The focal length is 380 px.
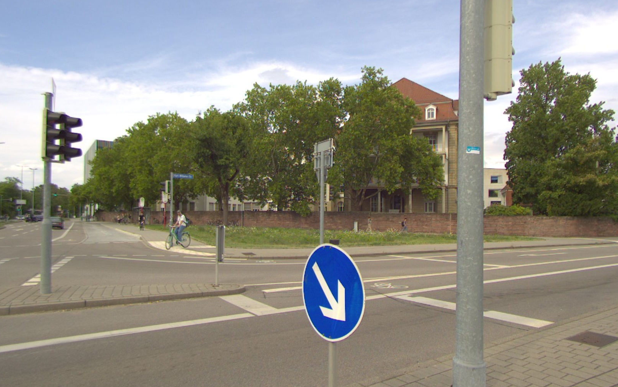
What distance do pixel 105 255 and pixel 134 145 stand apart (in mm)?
54773

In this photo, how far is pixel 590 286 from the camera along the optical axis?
857cm

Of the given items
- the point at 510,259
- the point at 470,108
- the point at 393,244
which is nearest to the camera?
the point at 470,108

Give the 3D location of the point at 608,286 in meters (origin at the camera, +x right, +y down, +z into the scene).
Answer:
(6.70, 1.99, 8.51)

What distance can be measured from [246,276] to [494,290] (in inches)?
230

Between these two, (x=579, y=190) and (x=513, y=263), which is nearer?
(x=513, y=263)

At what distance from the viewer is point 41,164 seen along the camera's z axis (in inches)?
263

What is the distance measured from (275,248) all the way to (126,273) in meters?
8.59

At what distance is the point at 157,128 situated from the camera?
60121mm

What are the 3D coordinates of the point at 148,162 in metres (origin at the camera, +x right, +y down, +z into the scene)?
(-26.77, -4.99, 62.86)

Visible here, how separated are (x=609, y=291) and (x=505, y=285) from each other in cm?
193

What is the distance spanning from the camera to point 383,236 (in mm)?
25224

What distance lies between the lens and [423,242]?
2314 cm

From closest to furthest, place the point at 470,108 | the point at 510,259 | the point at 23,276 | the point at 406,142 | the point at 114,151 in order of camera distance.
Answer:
the point at 470,108, the point at 23,276, the point at 510,259, the point at 406,142, the point at 114,151

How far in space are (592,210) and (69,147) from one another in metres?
56.7

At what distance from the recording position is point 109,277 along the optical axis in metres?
8.90

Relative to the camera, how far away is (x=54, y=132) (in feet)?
21.7

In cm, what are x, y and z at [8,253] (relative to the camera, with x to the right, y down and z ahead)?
(-1082, 207, 1339)

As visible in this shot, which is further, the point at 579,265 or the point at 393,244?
the point at 393,244

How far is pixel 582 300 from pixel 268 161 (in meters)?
47.0

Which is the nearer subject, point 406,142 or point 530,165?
point 406,142

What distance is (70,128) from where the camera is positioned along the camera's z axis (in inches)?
271

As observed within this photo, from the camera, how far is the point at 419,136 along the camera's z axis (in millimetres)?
50392
